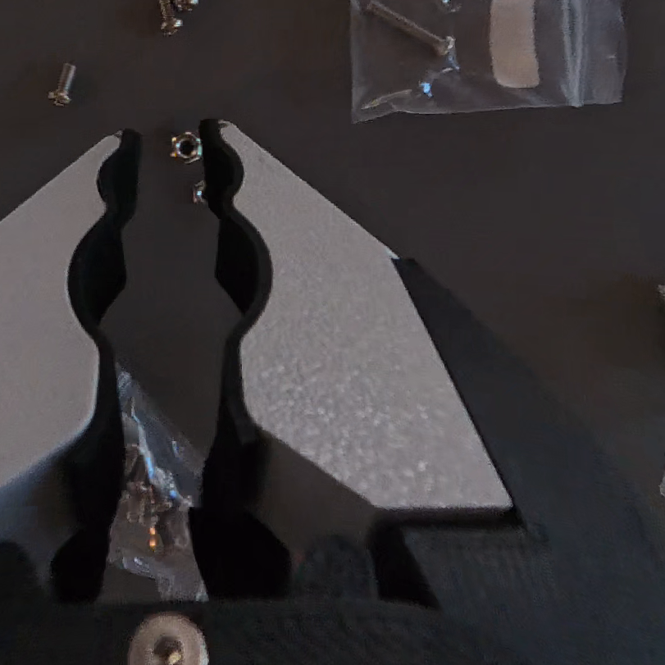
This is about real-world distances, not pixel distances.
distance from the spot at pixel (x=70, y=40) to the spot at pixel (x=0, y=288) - 8 cm
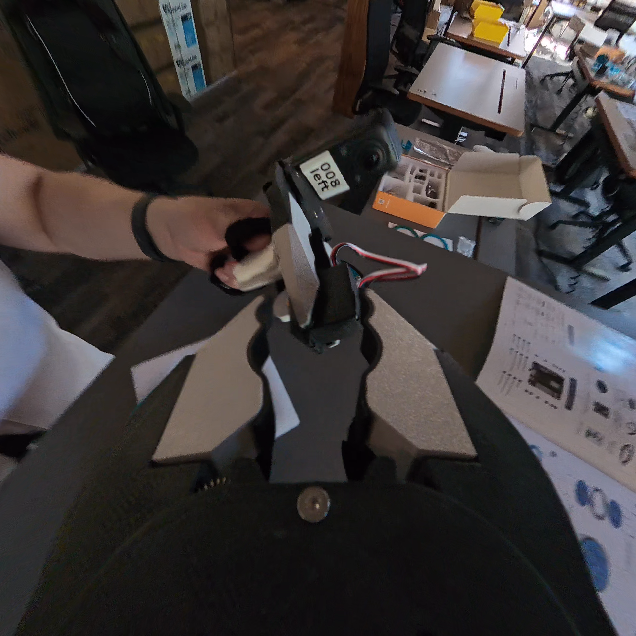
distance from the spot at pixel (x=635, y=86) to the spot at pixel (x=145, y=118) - 411 cm
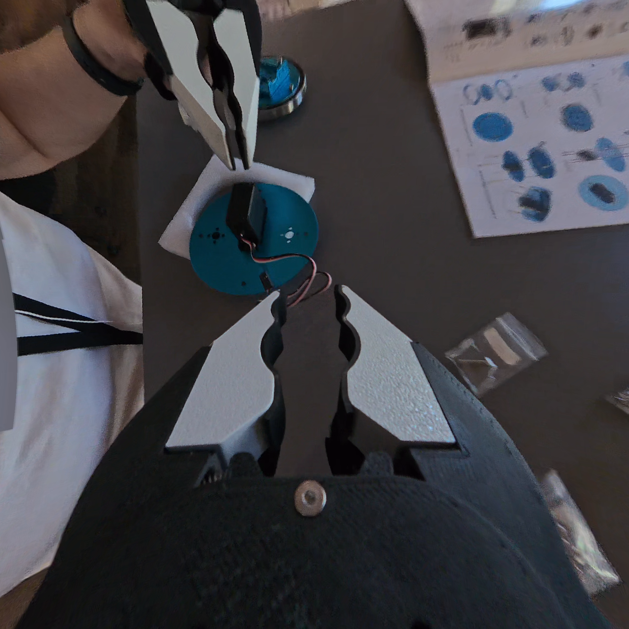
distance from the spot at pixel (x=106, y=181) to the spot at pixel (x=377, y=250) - 249 cm
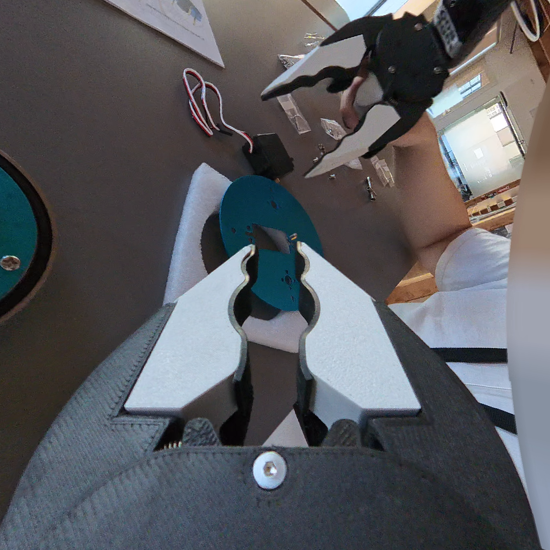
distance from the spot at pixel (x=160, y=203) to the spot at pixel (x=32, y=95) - 8 cm
